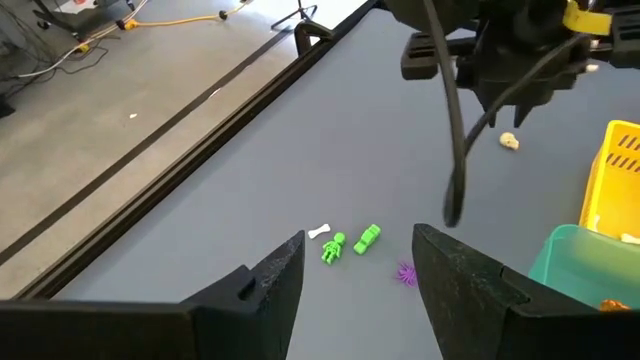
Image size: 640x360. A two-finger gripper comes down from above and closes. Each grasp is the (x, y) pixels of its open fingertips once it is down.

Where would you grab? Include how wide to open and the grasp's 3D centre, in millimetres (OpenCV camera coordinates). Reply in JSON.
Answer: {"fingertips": [[355, 232], [379, 250]], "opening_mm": 34, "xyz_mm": [48, 62, 349]}

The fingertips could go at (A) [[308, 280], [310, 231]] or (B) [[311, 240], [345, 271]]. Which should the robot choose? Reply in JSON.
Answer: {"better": "B", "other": "misses"}

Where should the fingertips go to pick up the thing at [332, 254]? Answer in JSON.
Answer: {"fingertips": [[319, 267], [348, 233]]}

